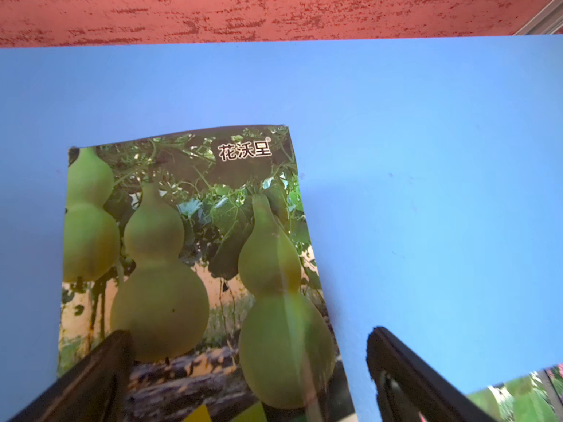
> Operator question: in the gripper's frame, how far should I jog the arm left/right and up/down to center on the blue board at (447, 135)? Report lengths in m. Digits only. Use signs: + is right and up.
(+0.125, +0.053)
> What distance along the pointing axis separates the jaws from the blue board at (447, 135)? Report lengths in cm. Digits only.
9.3
